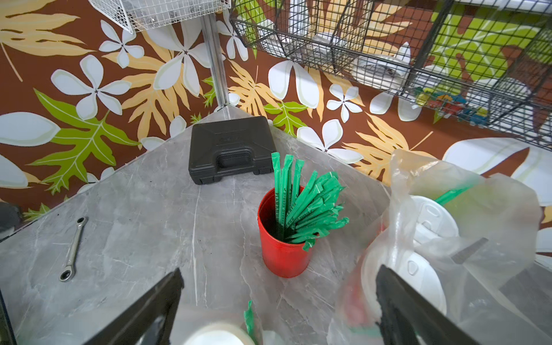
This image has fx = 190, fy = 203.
fingers to the white lid at pixel (221,333) forward along the tool axis: 3.9 centimeters
the white lid at pixel (221,333) lateral offset from the gripper axis: Left: 5.2 centimeters
Tool tip up/down in camera frame to the white lid at pixel (221,333): Down
